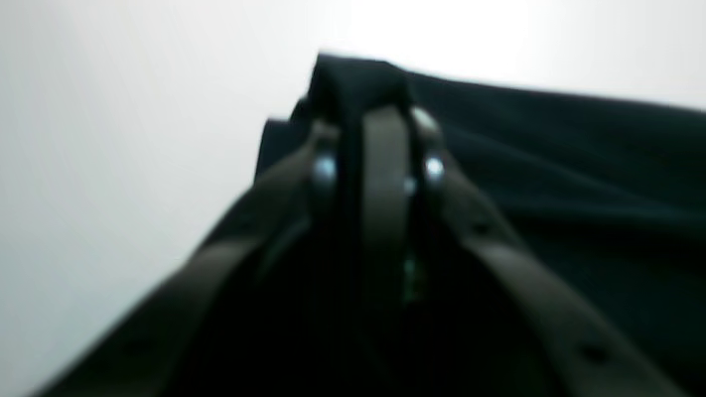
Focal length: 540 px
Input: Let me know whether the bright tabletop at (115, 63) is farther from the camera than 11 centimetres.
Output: yep
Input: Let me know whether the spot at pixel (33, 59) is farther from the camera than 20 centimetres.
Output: yep
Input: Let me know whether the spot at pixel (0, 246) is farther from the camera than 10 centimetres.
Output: yep
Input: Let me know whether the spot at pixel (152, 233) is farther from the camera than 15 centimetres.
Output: yep
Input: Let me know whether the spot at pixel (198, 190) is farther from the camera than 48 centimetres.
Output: nope
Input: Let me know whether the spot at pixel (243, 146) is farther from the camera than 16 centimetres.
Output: yep
